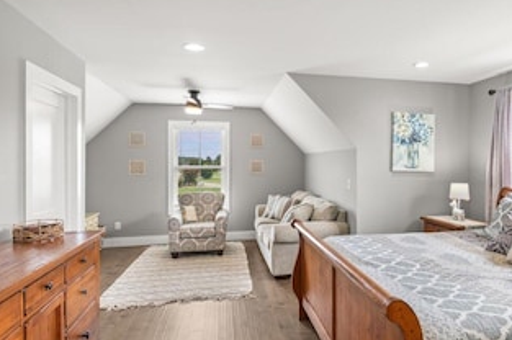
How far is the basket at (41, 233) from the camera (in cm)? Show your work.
Edge pixels: (11, 232), (64, 231)
Actual size ≈ 31.6 cm
Apparent size = √((64 − 11)² + (232 − 231)²) = 53 px
Focal length ≈ 370 px
Distance from the camera = focal length × actual size ÷ apparent size = 370 × 31.6 ÷ 53 = 220.6 cm
